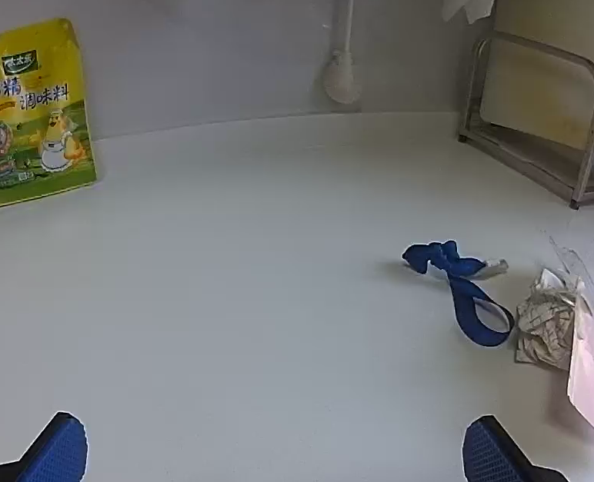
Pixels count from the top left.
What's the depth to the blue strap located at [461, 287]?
around 0.317 m
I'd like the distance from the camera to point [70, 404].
around 0.215 m
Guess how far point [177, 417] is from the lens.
around 0.217 m
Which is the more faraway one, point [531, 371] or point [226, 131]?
point [226, 131]
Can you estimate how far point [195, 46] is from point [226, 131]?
around 0.102 m
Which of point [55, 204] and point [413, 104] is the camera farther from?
point [413, 104]
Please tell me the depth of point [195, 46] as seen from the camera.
around 0.462 m
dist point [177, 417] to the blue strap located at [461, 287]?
around 0.209 m
